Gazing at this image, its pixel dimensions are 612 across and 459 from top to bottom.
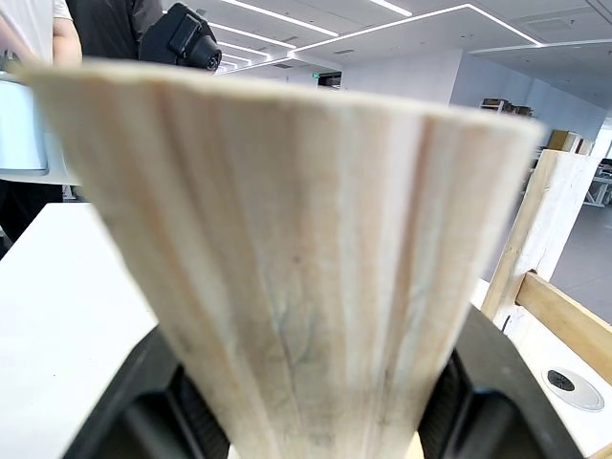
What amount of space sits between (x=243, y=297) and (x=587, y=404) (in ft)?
1.319

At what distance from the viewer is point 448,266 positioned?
1.88 inches

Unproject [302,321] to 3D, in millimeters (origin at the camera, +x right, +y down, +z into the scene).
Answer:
(-3, 14, 51)

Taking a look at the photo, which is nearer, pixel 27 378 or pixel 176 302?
pixel 176 302

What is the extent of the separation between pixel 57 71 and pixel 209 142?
0.023 meters

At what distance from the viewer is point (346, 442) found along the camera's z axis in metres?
0.064

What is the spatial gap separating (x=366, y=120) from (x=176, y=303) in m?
0.042

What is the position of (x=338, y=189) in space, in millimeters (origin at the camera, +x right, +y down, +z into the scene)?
(3, -8, 42)

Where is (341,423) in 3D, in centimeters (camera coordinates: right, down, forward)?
(0.5, 3.8, 6.1)

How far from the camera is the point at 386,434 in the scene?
6.3 centimetres

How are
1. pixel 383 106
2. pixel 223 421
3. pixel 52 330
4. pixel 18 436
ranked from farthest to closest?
pixel 52 330
pixel 18 436
pixel 223 421
pixel 383 106

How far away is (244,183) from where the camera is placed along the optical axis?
0.041 metres

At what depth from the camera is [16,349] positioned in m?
0.287

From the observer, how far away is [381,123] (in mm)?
38

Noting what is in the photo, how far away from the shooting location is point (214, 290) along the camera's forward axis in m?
0.048

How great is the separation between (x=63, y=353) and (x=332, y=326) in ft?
1.191

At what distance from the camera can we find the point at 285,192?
0.136 ft

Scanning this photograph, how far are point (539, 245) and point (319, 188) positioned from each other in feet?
0.798

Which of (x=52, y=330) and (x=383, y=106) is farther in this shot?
(x=52, y=330)

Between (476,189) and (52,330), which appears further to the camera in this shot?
(52,330)

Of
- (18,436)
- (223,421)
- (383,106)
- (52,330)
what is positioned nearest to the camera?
(383,106)

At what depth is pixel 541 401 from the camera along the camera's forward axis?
0.051 m
